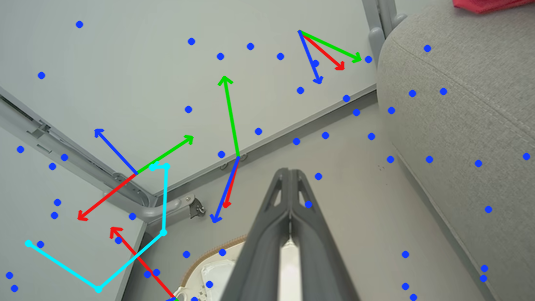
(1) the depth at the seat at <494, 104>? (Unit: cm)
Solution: 20.3cm
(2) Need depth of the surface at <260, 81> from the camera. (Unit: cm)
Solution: 72.9cm
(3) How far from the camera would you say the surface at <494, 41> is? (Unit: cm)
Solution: 22.9cm
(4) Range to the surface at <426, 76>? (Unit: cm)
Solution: 29.2cm
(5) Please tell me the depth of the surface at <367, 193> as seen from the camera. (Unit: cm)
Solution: 58.2cm
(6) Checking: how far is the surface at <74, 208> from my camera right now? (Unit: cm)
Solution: 69.4cm
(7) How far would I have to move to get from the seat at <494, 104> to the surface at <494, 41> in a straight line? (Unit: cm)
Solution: 7.7cm
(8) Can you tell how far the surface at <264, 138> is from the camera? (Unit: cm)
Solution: 85.1cm
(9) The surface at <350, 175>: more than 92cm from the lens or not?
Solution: no
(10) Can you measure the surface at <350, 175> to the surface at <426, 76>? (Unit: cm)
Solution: 39.5cm
